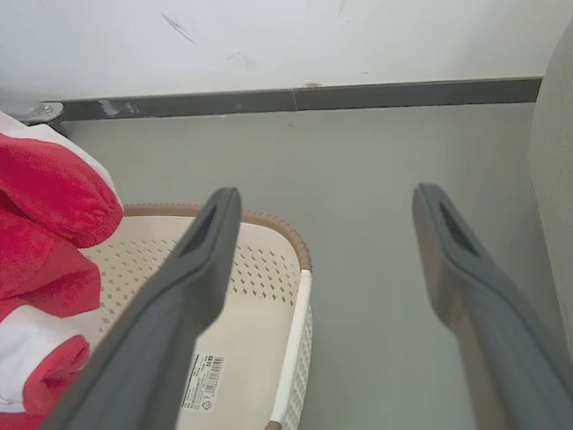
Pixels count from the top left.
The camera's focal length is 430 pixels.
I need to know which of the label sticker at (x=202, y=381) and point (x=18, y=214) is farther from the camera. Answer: label sticker at (x=202, y=381)
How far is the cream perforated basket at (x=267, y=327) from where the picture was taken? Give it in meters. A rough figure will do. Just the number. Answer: 0.50
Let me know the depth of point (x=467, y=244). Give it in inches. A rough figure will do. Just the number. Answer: 3
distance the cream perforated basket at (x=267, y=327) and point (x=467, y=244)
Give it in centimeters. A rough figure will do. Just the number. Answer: 43
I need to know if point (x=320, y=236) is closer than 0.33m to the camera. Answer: no
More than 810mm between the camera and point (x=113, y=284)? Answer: no
